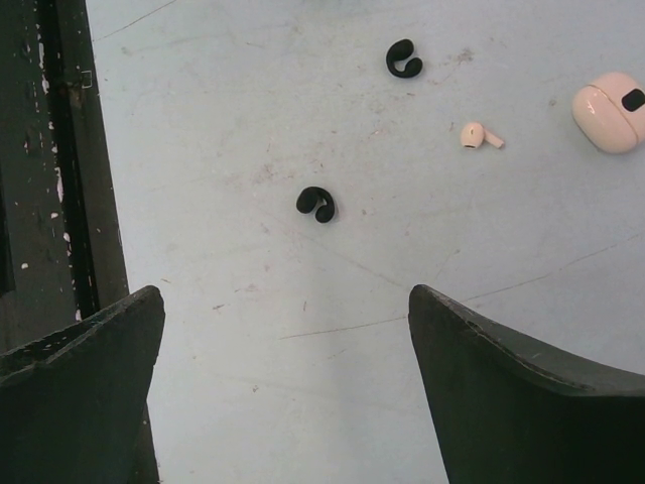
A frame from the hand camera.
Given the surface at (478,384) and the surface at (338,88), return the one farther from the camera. the surface at (338,88)
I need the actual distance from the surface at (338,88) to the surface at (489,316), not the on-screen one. ~190 mm
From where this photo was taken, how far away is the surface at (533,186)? ~318 mm
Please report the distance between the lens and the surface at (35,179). ~283 mm
